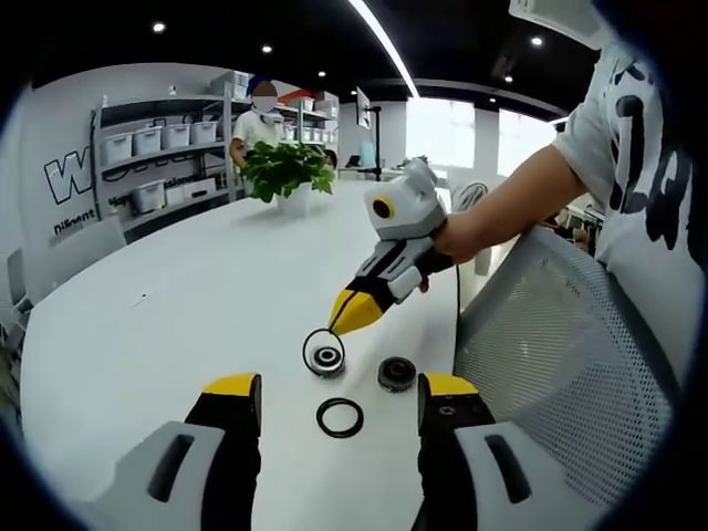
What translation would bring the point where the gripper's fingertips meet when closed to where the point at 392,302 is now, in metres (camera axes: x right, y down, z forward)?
(0.037, -0.028, 0.103)

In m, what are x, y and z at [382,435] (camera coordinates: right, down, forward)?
(0.032, 0.160, 0.185)

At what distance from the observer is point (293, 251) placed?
570mm

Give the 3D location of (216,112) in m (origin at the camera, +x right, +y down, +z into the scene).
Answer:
(-1.684, -1.997, 2.107)

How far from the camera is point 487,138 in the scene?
13.228 ft

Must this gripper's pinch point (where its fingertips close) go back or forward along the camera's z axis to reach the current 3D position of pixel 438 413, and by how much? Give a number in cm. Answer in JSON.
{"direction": "back", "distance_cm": 4.4}

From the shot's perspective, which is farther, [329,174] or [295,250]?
[329,174]

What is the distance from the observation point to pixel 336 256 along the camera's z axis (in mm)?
548

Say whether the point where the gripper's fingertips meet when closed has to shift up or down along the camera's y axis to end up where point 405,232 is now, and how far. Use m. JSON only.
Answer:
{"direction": "up", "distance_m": 0.098}

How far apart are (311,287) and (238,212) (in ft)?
2.543

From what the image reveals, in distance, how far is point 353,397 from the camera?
0.227 meters

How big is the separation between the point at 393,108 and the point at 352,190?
15.659 feet

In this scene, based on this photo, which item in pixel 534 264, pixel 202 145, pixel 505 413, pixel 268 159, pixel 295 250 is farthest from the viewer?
pixel 202 145

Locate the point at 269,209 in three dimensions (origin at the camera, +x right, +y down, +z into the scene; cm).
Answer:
(-36.3, -27.5, 99.7)

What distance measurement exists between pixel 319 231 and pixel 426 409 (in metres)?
0.666

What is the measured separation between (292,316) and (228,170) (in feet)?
8.218

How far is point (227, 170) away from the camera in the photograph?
218.0 cm

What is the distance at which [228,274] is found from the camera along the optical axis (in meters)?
0.466

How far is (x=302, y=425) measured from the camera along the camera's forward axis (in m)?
0.195

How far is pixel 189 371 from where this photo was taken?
0.237m

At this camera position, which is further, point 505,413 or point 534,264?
point 534,264

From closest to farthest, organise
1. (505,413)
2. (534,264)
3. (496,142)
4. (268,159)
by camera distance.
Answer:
(505,413) < (534,264) < (268,159) < (496,142)

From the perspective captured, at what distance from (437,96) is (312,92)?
2.841m

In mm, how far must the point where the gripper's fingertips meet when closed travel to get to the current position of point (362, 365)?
164

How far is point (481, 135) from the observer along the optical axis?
4060 mm

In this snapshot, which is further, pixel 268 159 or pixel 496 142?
pixel 496 142

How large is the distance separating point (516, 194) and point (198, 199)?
2.524 meters
